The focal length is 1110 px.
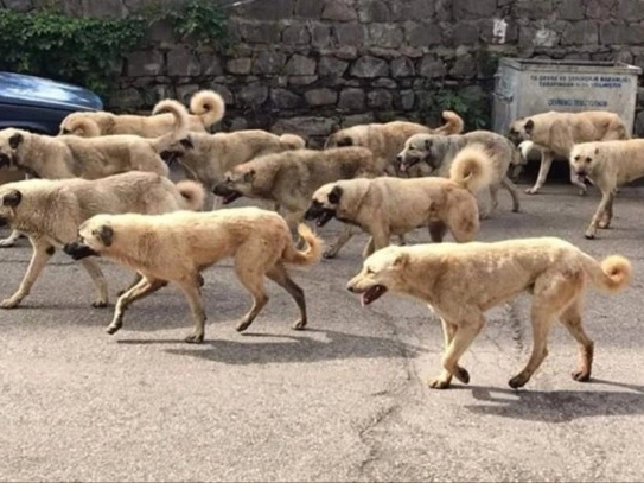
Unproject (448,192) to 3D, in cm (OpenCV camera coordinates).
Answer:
(104, -40, 908)

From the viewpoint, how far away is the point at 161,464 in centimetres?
579

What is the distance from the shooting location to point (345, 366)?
728cm

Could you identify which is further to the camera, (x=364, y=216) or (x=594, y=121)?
(x=594, y=121)

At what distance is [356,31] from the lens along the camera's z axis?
14.5 meters

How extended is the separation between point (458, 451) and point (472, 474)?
0.25 metres

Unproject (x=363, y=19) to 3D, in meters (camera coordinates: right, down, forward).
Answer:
(0.54, -2.90, 14.47)

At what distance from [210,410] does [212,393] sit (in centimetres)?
26

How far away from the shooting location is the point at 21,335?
772 cm

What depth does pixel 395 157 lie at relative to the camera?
11829mm

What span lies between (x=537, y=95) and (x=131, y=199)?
686 centimetres

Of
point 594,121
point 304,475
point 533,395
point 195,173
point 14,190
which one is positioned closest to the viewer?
point 304,475

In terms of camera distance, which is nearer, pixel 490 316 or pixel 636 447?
pixel 636 447

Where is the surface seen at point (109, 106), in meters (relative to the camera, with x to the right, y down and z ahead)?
(-2.68, -1.71, 14.00)

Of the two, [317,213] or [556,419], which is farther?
[317,213]

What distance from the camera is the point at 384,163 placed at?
11.7 meters

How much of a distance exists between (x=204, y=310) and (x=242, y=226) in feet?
3.41

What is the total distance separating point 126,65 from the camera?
1404 centimetres

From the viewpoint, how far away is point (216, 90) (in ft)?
47.1

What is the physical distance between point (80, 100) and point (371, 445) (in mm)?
6738

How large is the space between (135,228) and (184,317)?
1074 mm

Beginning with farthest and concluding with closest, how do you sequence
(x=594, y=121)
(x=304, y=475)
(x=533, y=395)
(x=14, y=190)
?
(x=594, y=121) → (x=14, y=190) → (x=533, y=395) → (x=304, y=475)

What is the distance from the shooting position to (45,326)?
7.92 metres
